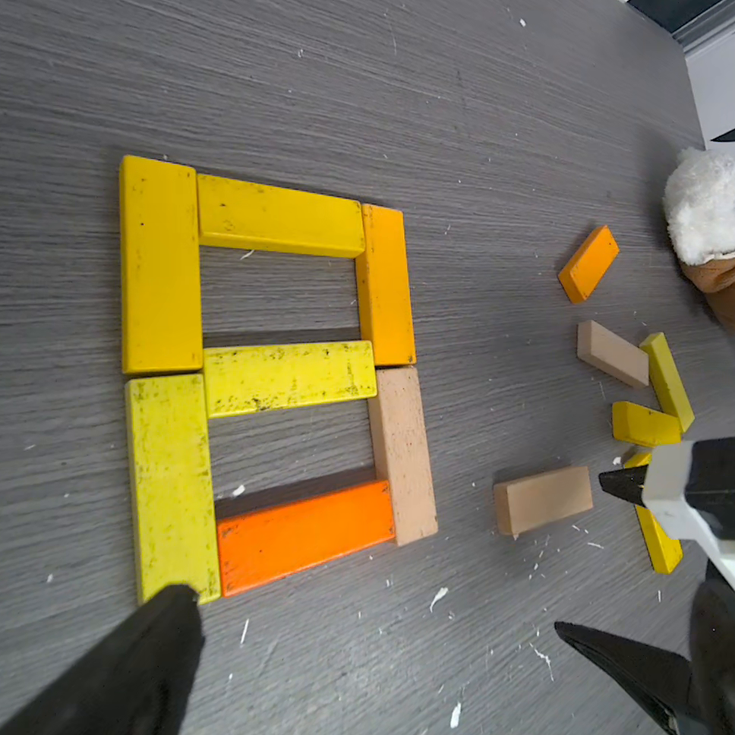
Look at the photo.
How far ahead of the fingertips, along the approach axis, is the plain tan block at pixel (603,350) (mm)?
Roughly 318 millimeters.

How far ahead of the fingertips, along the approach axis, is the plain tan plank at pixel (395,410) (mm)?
Roughly 176 millimeters.

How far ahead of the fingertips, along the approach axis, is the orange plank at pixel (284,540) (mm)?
Roughly 106 millimeters.

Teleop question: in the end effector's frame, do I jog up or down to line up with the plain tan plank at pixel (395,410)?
In gripper coordinates, the vertical direction toward the plain tan plank at pixel (395,410) is down.

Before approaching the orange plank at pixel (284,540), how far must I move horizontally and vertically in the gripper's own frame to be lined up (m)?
The alignment correction needed for the orange plank at pixel (284,540) in the end effector's frame is 0.067 meters left and 0.099 meters down.

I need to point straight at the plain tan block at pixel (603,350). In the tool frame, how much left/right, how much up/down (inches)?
The sideways and vertical offset from the gripper's axis to the plain tan block at pixel (603,350) is 5.8 inches right and 4.9 inches down.

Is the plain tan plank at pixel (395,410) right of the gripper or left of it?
From what I can see, left.

